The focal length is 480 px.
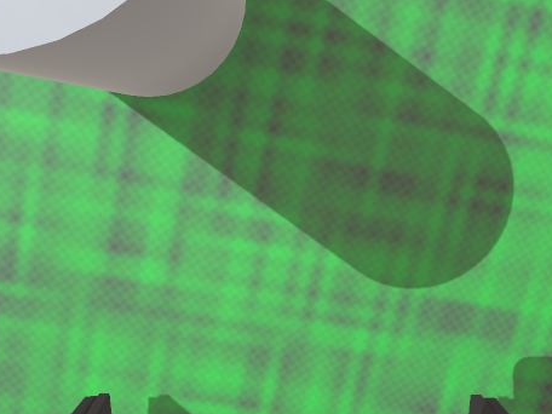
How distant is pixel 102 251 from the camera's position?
0.110 m

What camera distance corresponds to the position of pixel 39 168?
106mm

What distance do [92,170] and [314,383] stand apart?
7.3 centimetres

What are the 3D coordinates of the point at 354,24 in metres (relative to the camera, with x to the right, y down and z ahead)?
(0.017, -0.040, 0.104)

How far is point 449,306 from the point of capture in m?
0.118

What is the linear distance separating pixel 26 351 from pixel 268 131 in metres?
0.077

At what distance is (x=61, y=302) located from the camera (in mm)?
112

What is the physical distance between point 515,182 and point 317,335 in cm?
5.9

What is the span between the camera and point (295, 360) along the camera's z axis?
11.8cm

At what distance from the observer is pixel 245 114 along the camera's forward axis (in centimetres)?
10.6

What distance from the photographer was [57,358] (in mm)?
115

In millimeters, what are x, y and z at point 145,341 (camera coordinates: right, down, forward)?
(-31, 32, 115)

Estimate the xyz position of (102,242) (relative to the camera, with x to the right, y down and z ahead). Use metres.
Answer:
(-0.040, 0.008, 0.110)

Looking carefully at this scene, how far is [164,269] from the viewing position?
11.2cm

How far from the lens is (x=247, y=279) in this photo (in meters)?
0.113
